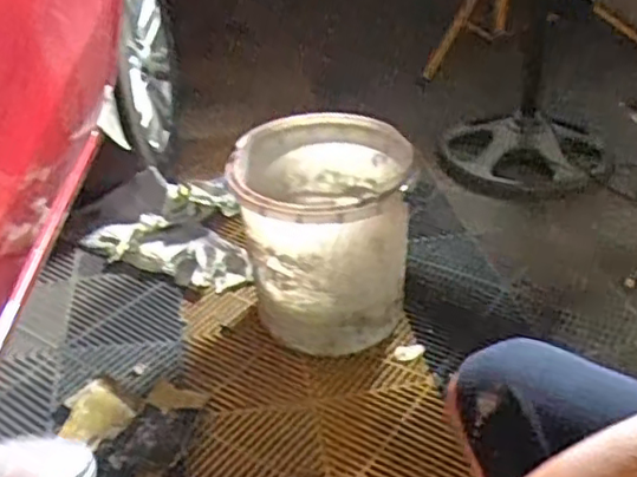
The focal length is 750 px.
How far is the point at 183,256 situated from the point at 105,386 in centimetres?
30.4

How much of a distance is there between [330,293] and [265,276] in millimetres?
108

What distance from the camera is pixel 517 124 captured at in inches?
64.49

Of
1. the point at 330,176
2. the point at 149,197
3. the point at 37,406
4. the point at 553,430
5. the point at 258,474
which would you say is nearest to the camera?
the point at 553,430

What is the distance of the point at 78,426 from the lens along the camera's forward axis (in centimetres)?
111.1

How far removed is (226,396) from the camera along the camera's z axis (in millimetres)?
1171

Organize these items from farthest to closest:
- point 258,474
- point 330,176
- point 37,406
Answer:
point 330,176 > point 37,406 > point 258,474

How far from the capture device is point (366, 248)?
109.5cm

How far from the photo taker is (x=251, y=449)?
3.563 feet

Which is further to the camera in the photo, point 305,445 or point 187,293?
point 187,293

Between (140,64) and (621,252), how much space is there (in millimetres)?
1100

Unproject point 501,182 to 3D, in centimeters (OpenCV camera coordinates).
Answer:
(41.0, -12.6, 166.5)

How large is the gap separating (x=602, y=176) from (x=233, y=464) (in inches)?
41.66

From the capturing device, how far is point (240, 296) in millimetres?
1376

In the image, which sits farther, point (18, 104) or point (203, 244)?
point (203, 244)

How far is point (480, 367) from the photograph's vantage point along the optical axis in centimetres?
61.7

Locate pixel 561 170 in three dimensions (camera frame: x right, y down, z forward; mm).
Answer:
(542, -151, 1651)

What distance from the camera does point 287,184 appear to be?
4.456ft

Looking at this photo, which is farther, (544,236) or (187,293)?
(544,236)

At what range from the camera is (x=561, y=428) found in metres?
0.57

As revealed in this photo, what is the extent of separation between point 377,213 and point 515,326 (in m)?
0.41

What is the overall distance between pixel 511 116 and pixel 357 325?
0.69 meters

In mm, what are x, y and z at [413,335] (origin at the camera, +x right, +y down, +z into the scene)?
(163, 168, 1288)
